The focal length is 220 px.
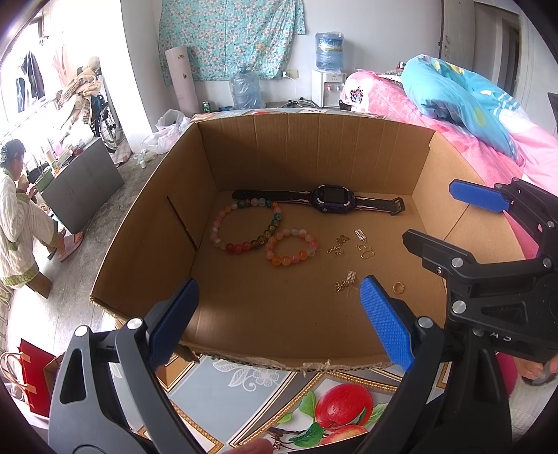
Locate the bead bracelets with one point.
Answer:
[290, 248]

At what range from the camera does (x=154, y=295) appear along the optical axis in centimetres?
16.0

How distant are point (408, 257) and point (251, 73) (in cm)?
203.6

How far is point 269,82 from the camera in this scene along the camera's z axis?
1.843m

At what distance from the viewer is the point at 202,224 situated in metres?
0.266

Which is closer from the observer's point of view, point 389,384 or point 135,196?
point 389,384

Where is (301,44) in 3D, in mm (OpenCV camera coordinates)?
(191, -1715, 1537)

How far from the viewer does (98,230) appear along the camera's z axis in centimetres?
95.0

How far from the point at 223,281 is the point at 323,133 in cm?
21.0

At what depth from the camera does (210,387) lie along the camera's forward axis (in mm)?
156

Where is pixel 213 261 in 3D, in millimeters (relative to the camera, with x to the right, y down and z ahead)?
(-81, 46, 245)

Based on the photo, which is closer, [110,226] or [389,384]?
[389,384]

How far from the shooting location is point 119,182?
47.00 inches

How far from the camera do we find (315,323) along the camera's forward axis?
0.193 meters

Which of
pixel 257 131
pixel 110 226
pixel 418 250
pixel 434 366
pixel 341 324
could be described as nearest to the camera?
pixel 434 366

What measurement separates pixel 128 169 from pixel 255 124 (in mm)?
1670

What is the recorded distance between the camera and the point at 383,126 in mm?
227

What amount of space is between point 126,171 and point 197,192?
1.626 m
